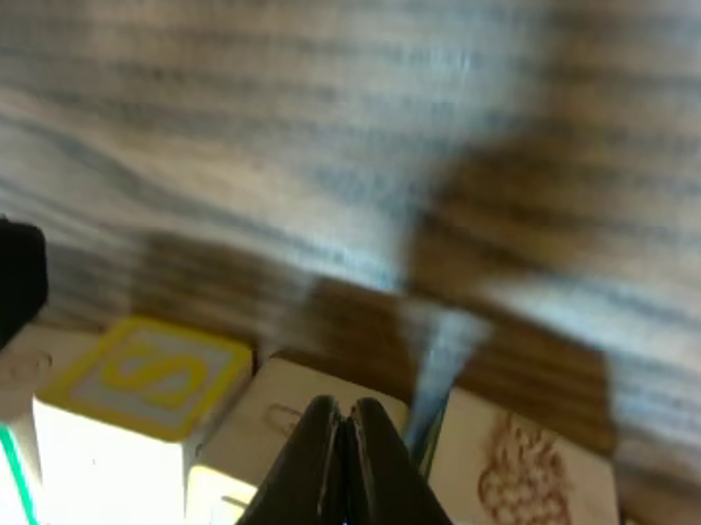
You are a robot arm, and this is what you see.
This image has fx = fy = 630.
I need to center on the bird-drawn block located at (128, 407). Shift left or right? left
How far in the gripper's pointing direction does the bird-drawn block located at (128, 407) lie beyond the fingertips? 0.009 meters
